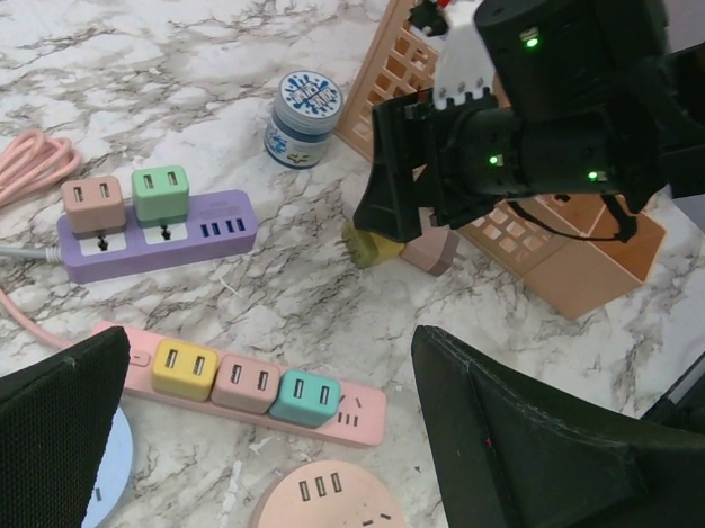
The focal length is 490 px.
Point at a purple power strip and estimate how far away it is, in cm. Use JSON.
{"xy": [214, 235], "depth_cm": 40.8}
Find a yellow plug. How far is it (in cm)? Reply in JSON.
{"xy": [185, 363], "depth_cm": 31.2}
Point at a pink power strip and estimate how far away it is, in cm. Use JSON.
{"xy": [354, 428], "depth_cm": 36.5}
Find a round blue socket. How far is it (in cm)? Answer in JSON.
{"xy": [115, 467], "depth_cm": 31.5}
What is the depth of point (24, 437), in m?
0.089
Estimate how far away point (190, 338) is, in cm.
39.5
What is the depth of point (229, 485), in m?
0.353
